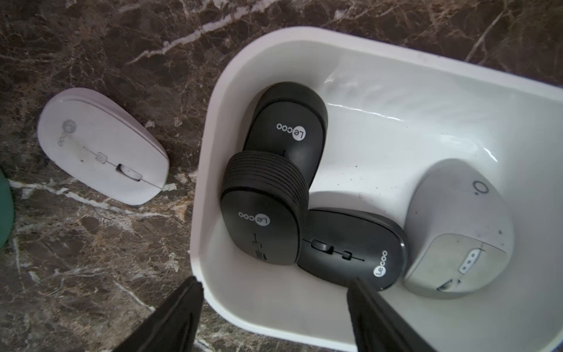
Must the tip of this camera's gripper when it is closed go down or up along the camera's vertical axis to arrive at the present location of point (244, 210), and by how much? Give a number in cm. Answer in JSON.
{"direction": "up", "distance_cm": 3.0}

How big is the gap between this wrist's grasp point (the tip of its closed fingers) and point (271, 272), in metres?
0.067

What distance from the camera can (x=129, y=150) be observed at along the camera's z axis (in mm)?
146

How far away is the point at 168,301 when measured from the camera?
76mm

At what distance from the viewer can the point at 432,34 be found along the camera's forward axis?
155mm

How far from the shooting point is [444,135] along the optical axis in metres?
0.165

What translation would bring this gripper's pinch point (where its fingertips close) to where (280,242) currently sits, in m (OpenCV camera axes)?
(0.003, -0.009, 0.035)

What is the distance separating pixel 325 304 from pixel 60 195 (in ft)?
0.795

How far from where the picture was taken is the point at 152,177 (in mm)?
156

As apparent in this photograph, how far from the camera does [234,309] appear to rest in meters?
0.123

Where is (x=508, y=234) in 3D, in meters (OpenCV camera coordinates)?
(0.169, 0.040, 0.143)

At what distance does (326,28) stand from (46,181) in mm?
268

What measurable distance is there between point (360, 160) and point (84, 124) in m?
0.209

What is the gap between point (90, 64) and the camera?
15.8 centimetres

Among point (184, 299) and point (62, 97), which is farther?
point (62, 97)

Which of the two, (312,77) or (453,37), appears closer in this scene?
(312,77)

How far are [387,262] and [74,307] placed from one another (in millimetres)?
297

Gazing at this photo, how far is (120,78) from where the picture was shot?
0.524ft

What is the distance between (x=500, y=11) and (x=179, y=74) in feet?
0.838

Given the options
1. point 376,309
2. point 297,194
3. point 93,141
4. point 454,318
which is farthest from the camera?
point 454,318

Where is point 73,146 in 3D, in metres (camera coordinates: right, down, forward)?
(-0.142, -0.019, 0.138)

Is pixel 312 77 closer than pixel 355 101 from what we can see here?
Yes

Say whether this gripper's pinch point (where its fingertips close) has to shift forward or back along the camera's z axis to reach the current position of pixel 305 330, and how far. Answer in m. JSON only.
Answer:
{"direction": "forward", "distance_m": 0.030}

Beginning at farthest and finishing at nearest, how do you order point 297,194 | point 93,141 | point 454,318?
point 454,318, point 93,141, point 297,194

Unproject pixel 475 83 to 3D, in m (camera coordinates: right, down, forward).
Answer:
(0.107, -0.046, 0.105)

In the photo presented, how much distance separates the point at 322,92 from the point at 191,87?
0.105 metres

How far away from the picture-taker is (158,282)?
7.51 inches
